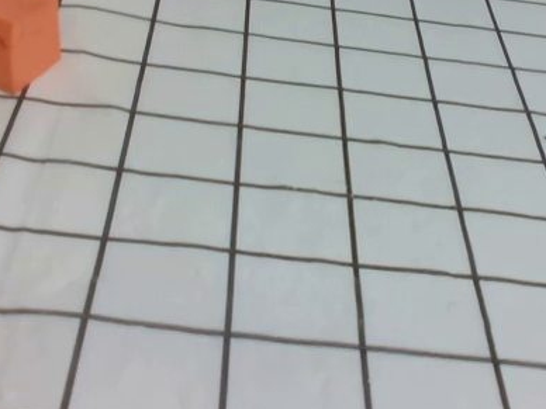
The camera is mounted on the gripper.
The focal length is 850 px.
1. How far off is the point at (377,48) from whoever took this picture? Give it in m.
0.471 m
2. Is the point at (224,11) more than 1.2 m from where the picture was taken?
no
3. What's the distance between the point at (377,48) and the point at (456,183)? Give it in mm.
111 mm
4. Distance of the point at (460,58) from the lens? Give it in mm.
477 mm
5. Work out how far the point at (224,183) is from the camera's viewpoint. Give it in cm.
36.5 cm
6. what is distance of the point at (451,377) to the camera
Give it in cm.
31.3 cm
